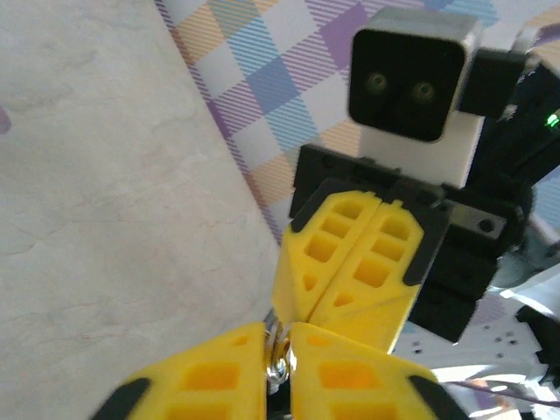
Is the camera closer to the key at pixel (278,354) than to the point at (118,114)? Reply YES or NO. YES
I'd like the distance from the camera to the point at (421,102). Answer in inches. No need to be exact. Somewhere near 5 in.
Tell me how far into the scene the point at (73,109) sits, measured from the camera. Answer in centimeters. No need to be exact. It's 39 cm away.
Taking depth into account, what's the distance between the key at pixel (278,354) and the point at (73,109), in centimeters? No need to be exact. About 41 cm.
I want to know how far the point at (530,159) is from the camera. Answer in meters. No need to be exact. Maybe 0.20 m.
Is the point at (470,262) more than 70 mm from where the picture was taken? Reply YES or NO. YES
